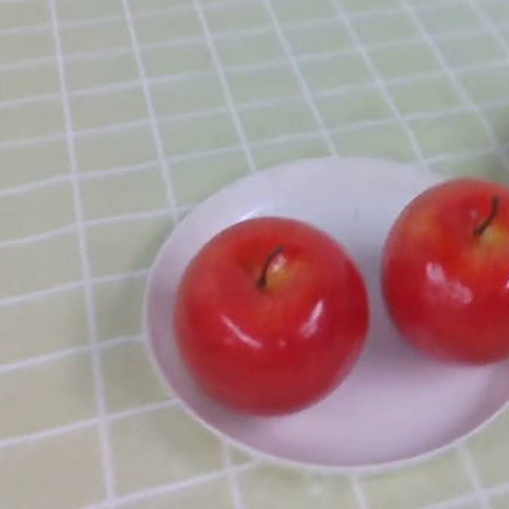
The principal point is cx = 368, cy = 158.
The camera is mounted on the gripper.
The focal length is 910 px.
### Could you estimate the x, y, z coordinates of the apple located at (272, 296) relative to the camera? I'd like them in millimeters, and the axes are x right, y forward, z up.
-38, 356, -54

